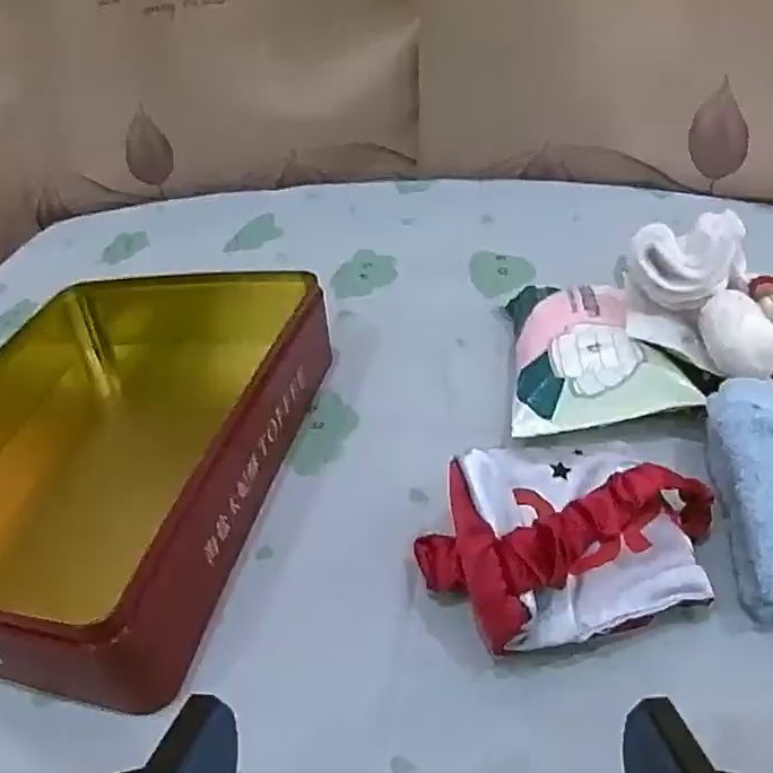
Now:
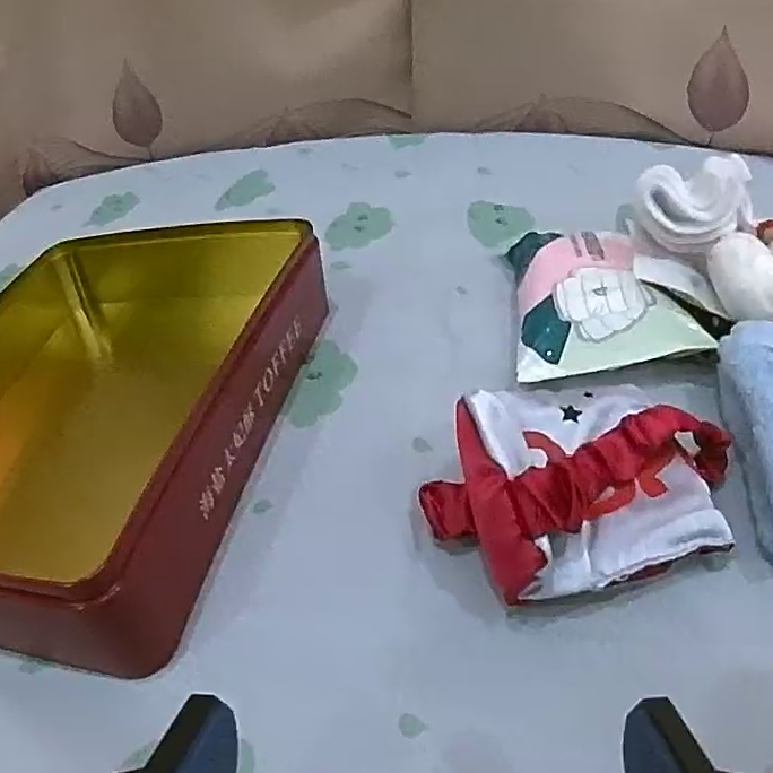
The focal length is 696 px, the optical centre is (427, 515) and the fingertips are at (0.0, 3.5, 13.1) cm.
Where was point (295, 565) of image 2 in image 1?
[295, 611]
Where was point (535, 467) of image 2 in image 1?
[522, 527]
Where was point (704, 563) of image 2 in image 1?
[685, 616]
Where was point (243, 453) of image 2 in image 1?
[247, 502]
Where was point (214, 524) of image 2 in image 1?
[218, 570]
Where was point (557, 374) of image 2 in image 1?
[550, 430]
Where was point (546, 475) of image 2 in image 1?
[532, 534]
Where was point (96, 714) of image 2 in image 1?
[103, 746]
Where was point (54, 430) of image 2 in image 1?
[65, 470]
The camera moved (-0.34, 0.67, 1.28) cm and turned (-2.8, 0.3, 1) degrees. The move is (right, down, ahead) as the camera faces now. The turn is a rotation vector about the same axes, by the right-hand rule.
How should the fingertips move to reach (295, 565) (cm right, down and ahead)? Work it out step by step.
Match in image 1: (295, 611)
Lens distortion: too large to triangulate
Depth: about 24.2 cm
Right of the camera = (x - centre x) * depth / focal length = (295 - 427) * 24.2 / 696 = -4.6 cm
Down from the camera = (y - centre y) * depth / focal length = (565 - 515) * 24.2 / 696 = 1.7 cm
From the fingertips = (right, down, depth) - fingertips = (-4.6, 1.7, 24.2) - (0.0, 3.5, 13.1) = (-4.6, -1.8, 11.1) cm
Between the fingers? no
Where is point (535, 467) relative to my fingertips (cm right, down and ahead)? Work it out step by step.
Match in image 1: (522, 527)
Lens distortion: small
Without the rotation = (522, 527) rotated by (2.8, -0.3, -1) degrees = (518, 491)
Shift in y = 491 - 467 = 24 px
Pixels from centre = 491 - 515 = -24 px
Depth = (focal length * move down - pixels from centre * move ahead) / shift = (696 * 0.67 - (-24) * 1.28) / 24 = (466.32 - (-30.72)) / 24 = 497.04 / 24 = 20.7 cm
Right of the camera = (x - centre x) * depth / focal length = (535 - 427) * 20.7 / 696 = 3.2 cm
Down from the camera = (y - centre y) * depth / focal length = (467 - 515) * 20.7 / 696 = -1.4 cm
From the fingertips = (right, down, depth) - fingertips = (3.2, -1.4, 20.7) - (0.0, 3.5, 13.1) = (3.2, -4.9, 7.6) cm
Between the fingers? no
